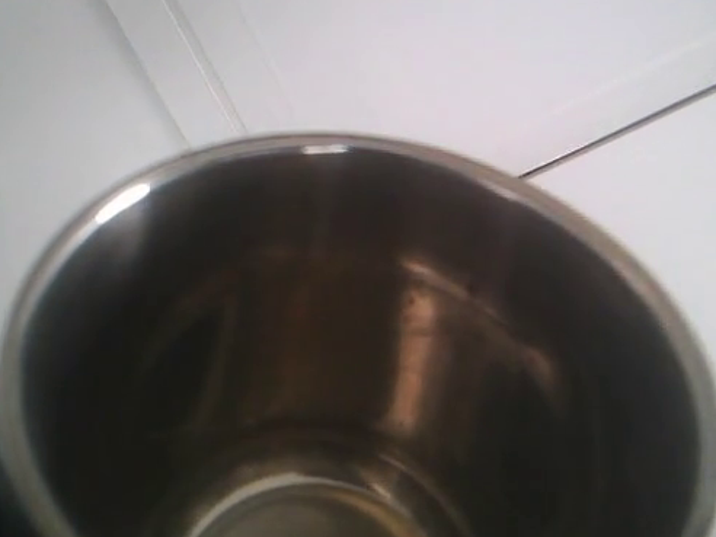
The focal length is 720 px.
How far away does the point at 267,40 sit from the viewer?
2.466ft

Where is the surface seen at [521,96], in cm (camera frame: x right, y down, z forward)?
(17.3, -18.2, 76.6)

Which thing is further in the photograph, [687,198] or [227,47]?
[687,198]

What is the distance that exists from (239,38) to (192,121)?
95 mm

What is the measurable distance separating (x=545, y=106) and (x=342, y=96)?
0.215 meters

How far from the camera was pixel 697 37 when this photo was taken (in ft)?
2.384

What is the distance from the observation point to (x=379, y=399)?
12.8 cm

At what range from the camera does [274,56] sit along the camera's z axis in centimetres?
75.7

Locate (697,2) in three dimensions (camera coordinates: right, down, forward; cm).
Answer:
(33.1, -26.1, 71.6)

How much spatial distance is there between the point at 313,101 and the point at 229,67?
0.106 m

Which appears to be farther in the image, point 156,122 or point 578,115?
point 578,115

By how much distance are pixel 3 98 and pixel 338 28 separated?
13.46 inches

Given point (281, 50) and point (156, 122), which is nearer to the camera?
point (156, 122)

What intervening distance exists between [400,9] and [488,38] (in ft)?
0.312

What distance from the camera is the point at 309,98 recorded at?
2.537ft

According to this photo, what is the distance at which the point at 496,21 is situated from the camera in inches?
29.10

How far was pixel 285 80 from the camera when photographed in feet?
2.514

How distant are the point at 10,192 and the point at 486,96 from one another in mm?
506

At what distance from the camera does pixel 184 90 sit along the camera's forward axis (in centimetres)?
70.1

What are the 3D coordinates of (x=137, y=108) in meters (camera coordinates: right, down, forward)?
(-0.216, -0.157, 0.694)

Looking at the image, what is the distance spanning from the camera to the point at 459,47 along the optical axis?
0.751m
